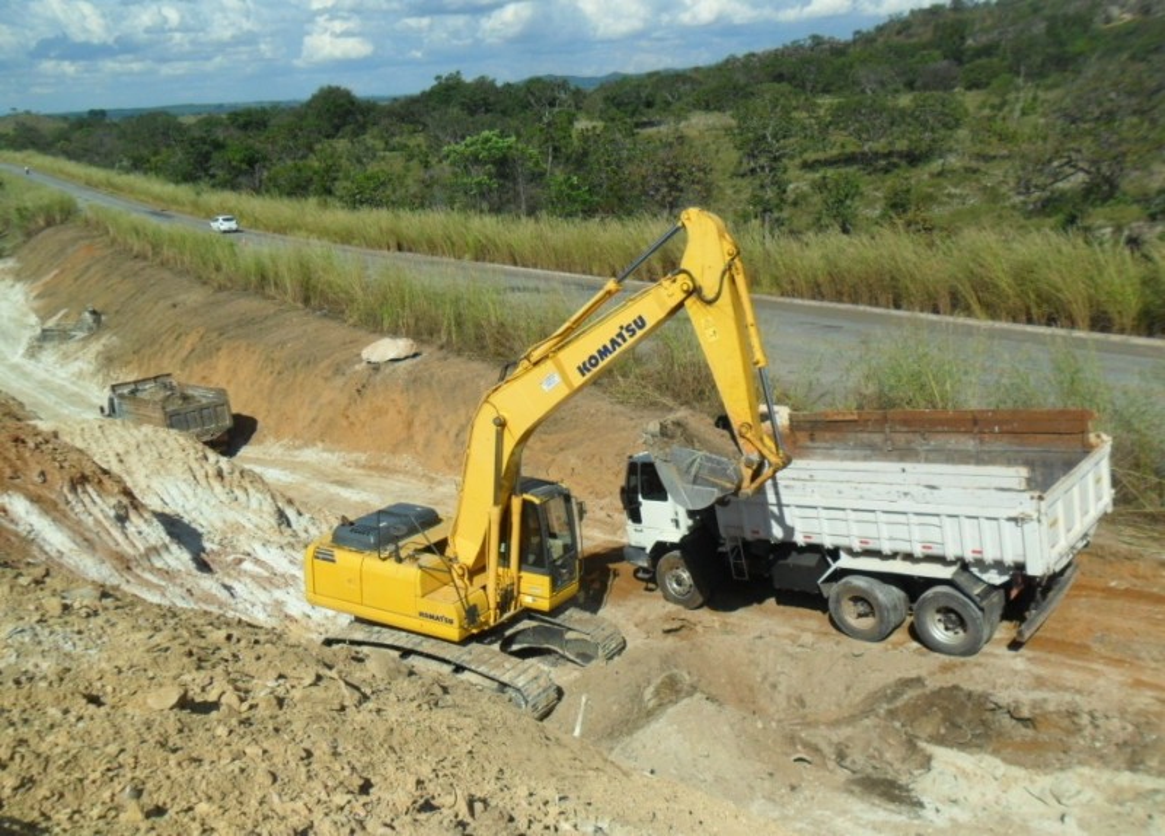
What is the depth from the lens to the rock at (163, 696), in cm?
705.9
